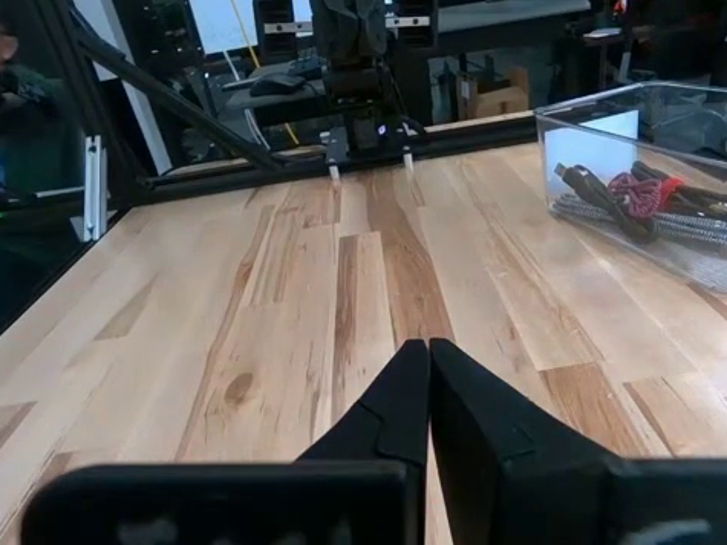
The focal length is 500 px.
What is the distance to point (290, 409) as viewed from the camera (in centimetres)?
32.2

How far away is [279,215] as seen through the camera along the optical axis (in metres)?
0.610

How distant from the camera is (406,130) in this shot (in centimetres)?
72.8

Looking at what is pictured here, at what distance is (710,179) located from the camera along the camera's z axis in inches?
12.58

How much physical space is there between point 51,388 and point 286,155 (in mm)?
486

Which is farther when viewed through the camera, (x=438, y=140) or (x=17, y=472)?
(x=438, y=140)

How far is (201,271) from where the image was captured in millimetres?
513

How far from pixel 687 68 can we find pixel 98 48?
2.959 meters

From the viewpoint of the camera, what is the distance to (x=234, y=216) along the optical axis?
63.0 cm

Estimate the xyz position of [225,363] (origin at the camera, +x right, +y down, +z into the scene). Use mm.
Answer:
(-102, 68, 375)

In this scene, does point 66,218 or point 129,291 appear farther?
point 66,218

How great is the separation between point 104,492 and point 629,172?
42.7 centimetres

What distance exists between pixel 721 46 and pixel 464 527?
9.398 feet

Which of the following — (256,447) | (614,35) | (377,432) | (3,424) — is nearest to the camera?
(377,432)

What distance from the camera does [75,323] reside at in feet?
1.510

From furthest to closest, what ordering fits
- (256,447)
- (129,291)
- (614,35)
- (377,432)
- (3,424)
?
(614,35)
(129,291)
(3,424)
(256,447)
(377,432)

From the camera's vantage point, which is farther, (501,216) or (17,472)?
(501,216)

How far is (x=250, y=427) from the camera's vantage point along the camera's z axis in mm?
313

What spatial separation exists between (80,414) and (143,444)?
0.224ft

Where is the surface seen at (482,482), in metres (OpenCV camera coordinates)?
(0.016, 0.028, 0.065)

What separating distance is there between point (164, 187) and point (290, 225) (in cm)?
26.7

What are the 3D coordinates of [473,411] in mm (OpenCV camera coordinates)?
(16, 20, 70)

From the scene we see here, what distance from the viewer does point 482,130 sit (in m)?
0.735
